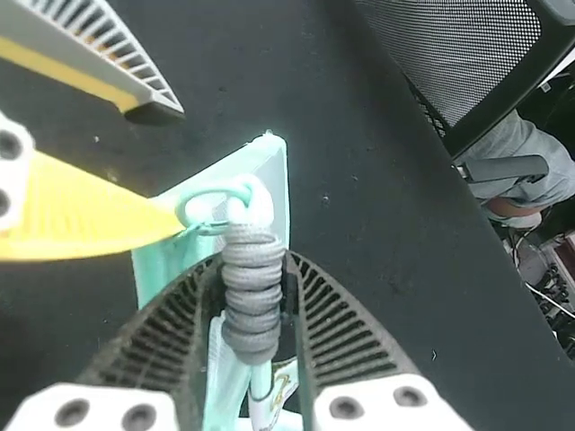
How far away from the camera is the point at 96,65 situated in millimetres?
107

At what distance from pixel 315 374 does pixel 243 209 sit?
0.05m

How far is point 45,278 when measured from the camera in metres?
0.28

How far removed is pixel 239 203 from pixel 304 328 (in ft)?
0.12

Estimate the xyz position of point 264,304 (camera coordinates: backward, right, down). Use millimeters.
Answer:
(-107, -5, 25)

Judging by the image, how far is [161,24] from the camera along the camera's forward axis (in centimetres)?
39.9

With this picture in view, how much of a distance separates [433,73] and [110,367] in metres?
0.63

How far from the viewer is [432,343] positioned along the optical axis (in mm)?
383

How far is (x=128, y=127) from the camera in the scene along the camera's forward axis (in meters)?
0.35

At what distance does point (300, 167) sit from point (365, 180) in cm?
7.4

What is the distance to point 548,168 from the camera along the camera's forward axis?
831 millimetres

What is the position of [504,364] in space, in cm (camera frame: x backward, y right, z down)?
(-40.5, 21.9, 15.2)

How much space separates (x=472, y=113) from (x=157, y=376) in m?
0.59

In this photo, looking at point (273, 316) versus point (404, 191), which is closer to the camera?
point (273, 316)

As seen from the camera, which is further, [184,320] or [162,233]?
[162,233]

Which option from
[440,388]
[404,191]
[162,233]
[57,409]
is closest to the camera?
[57,409]

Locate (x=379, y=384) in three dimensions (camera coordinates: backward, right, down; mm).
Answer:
(-78, 18, 33)

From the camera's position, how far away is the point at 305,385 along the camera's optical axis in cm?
8.2

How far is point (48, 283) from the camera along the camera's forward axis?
0.931 feet

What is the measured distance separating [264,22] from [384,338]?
43.3 centimetres

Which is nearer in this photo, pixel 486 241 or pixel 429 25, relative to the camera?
pixel 486 241

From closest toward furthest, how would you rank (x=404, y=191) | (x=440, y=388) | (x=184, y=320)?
(x=184, y=320) < (x=440, y=388) < (x=404, y=191)

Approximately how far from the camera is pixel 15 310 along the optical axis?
271 mm
